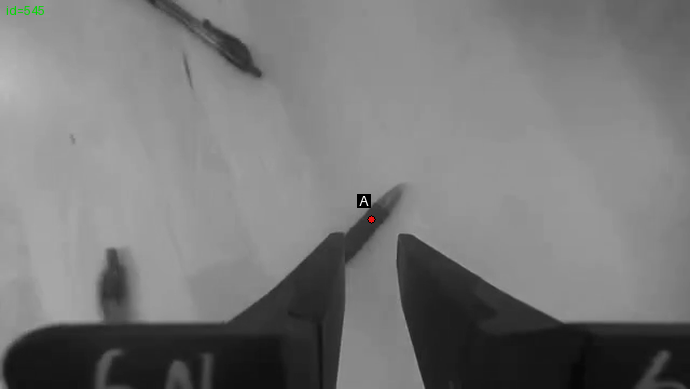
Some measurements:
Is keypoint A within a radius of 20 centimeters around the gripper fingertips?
Yes
